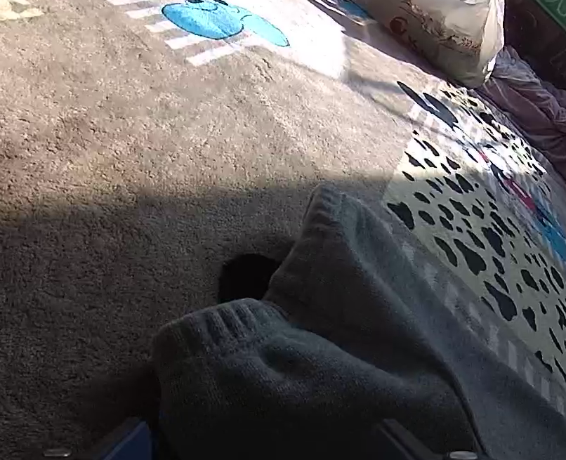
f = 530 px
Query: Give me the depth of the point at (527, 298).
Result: 46.0 centimetres.
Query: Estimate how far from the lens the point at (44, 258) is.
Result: 19.1 centimetres.
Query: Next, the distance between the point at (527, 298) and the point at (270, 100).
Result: 29.7 centimetres.
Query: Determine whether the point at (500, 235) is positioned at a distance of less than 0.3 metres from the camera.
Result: No.
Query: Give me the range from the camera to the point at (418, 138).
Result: 59.7 centimetres.
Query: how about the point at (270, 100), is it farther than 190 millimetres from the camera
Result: Yes.
